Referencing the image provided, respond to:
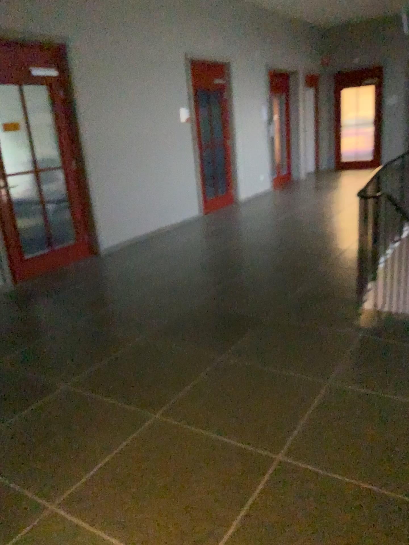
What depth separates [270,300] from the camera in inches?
149

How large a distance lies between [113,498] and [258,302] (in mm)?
2169

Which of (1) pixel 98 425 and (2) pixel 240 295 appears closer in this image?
(1) pixel 98 425

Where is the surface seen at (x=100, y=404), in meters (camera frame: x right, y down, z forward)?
(-0.57, 0.76, 2.51)

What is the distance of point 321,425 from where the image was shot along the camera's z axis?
2.19 meters

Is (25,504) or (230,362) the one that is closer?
(25,504)

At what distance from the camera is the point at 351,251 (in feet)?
16.3

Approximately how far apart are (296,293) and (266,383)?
1431 mm

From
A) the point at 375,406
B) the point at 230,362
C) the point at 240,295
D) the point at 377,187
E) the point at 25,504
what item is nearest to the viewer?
the point at 25,504

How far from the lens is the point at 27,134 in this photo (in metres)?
4.85

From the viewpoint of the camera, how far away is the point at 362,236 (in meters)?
3.43

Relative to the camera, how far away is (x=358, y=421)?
2.19 m

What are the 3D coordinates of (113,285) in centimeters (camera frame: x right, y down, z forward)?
(-88, 18, 448)

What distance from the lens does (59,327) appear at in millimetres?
3594

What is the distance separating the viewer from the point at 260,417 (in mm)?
2293

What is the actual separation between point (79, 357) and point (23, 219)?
233 cm

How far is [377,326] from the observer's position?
10.2 ft

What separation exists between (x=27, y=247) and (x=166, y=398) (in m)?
3.03

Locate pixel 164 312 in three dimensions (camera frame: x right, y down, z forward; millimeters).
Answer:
(-319, 375, 3711)

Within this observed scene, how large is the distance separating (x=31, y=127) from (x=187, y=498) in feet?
14.1

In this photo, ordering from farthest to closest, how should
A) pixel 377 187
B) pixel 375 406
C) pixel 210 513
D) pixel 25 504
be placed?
pixel 377 187 → pixel 375 406 → pixel 25 504 → pixel 210 513

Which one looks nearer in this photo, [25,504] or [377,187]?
[25,504]

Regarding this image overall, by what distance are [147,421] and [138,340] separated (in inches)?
38.5
